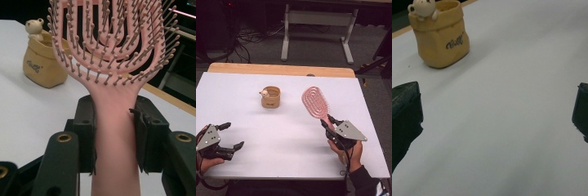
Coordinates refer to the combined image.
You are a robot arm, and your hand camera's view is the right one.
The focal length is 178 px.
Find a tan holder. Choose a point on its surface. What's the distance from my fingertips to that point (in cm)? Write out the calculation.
Where the fingertips would meet: at (493, 90), depth: about 10.8 cm
Tan holder: at (439, 34), depth: about 24.3 cm
Ahead = object depth - fingertip depth = 24.3 - 10.8 = 13.5 cm
Right of the fingertips: about -6.8 cm
Down from the fingertips: about -8.2 cm
Straight-line distance = sqrt(ahead^2 + right^2 + down^2) = sqrt(13.5^2 + (-6.8)^2 + (-8.2)^2) = 17.2 cm
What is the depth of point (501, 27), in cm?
36.8
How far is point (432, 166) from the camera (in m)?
0.158
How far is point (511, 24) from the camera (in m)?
0.373
